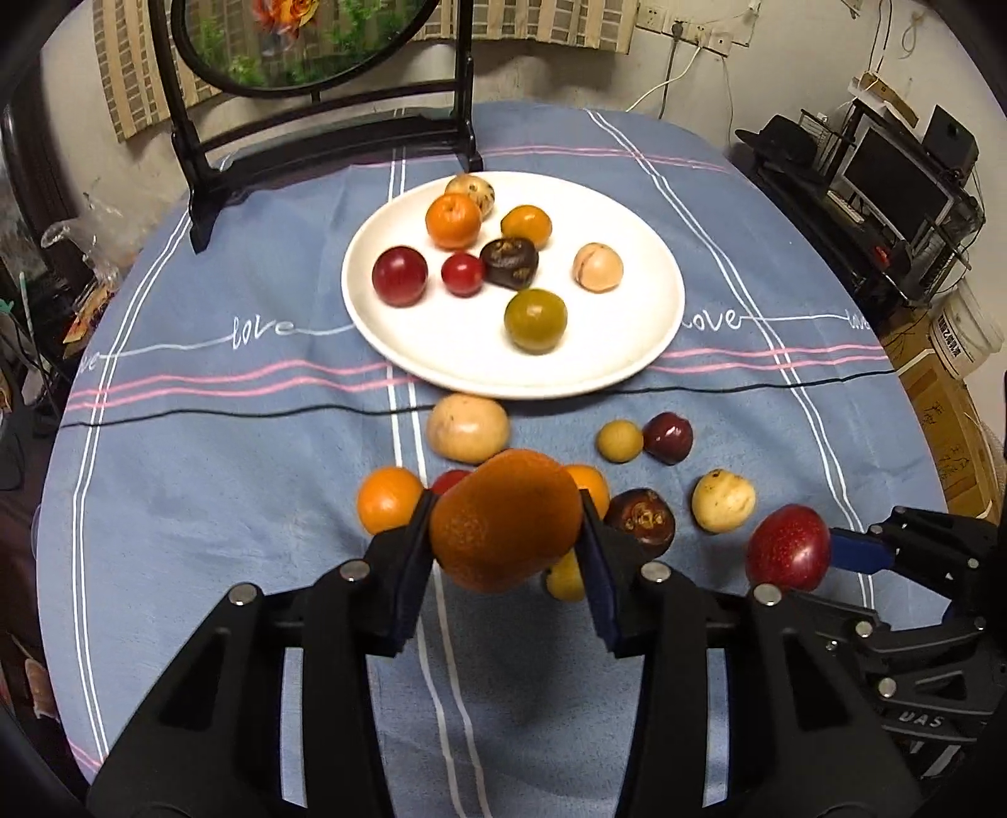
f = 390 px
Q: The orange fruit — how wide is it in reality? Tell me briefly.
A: My estimate is 4.2 centimeters.
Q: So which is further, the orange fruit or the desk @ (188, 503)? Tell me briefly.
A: My answer is the desk.
